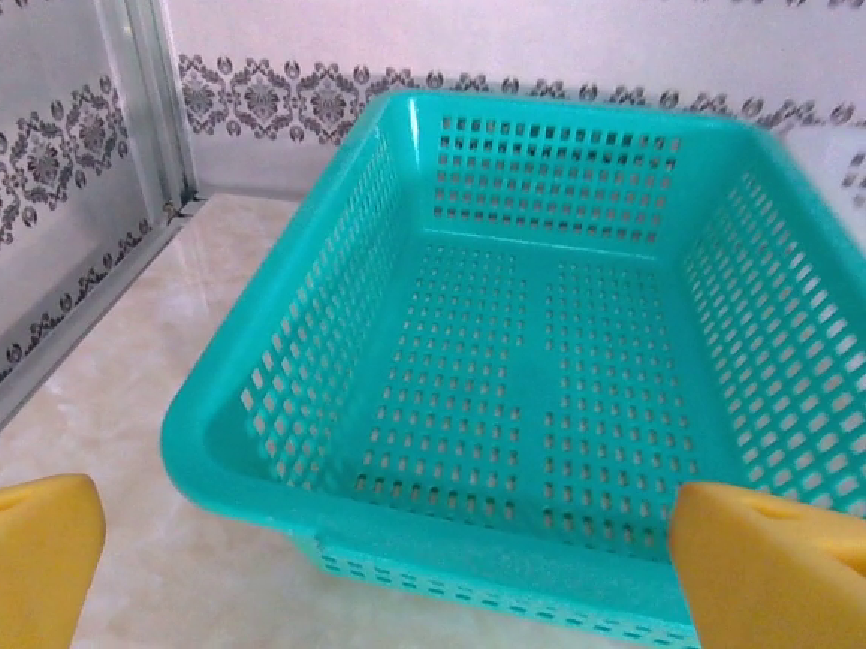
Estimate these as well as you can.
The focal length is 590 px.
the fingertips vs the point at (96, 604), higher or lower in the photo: higher
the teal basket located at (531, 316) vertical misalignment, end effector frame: 4.3 in down
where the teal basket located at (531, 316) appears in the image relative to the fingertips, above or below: above
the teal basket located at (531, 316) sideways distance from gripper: 3.7 in to the right
